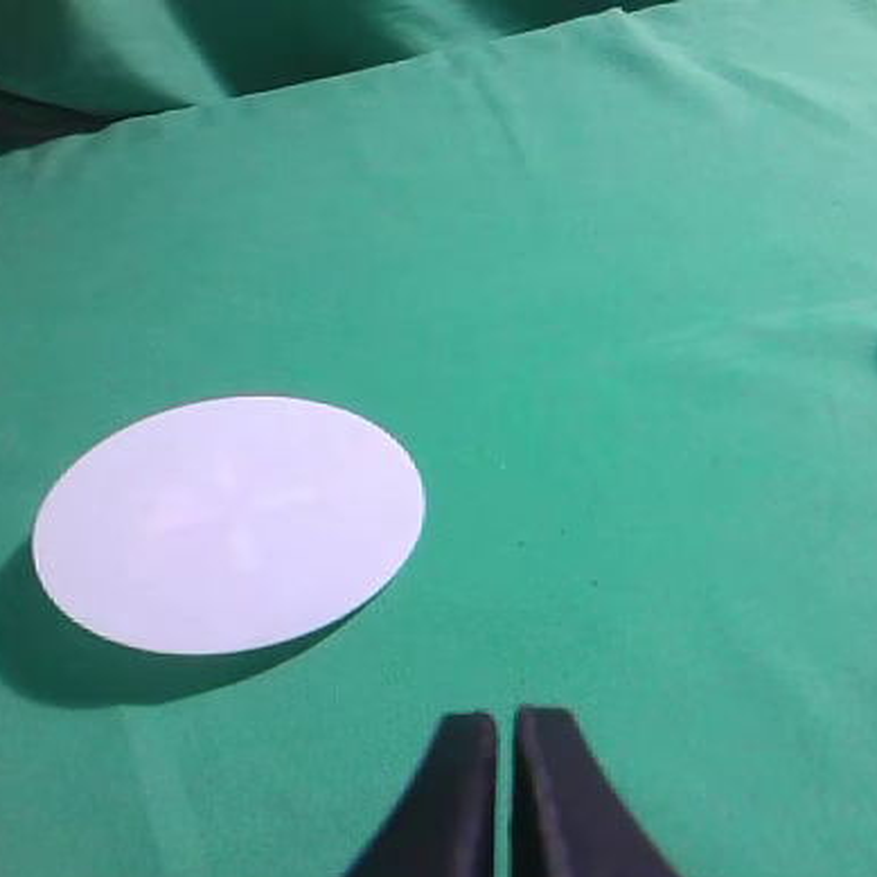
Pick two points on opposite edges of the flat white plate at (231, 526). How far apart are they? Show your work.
Real span ≈ 11.9 cm
Edge pixels: (34, 525), (422, 525)
Span in pixels = 422 − 34 = 388 px
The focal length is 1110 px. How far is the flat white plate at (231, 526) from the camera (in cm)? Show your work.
Depth = focal length × real span ÷ span in pixels = 1110 × 11.9 ÷ 388 = 34.0 cm
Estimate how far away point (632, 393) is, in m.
0.376
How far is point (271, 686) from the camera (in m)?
0.299
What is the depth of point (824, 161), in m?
0.483
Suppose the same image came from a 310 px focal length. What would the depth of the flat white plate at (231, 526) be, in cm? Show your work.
Depth = focal length × real span ÷ span in pixels = 310 × 11.9 ÷ 388 = 9.5 cm
